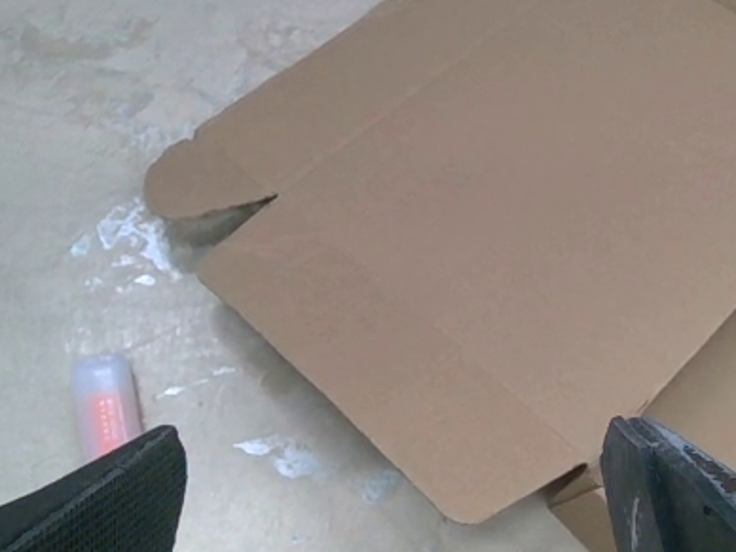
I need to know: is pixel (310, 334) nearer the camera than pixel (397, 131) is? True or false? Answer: True.
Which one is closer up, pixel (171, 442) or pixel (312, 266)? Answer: pixel (171, 442)
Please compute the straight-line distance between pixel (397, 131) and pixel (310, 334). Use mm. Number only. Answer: 120
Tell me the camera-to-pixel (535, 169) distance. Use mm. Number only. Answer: 371
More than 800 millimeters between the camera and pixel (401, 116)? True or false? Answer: False.
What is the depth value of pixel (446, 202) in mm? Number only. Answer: 365
